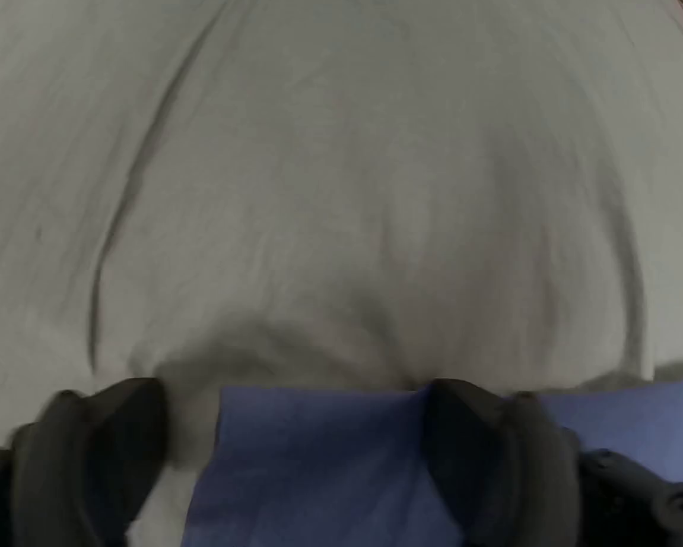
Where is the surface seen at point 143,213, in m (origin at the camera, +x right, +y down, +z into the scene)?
(-0.067, -0.019, 0.100)

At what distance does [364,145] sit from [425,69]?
51 mm

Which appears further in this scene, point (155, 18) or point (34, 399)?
point (155, 18)

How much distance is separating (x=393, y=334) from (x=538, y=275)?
59 millimetres

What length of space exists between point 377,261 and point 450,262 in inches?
0.97

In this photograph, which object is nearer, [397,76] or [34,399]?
[34,399]

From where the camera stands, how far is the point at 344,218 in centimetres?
10.7

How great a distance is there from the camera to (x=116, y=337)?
0.091 m

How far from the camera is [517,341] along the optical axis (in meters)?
0.105

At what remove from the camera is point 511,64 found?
0.132m

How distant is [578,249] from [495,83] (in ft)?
0.262

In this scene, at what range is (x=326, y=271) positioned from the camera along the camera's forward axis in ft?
0.337

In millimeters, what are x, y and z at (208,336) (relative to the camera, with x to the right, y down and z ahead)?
(-39, 20, 95)

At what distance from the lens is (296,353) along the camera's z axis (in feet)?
0.320

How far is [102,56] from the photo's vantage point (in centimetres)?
11.1

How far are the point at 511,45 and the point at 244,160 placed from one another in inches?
5.91

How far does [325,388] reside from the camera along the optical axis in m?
0.097

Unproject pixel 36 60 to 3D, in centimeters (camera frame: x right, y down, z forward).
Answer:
(-17.0, -11.7, 10.8)

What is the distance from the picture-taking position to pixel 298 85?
115 mm

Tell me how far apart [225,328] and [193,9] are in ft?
0.508

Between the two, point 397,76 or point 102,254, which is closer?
point 102,254
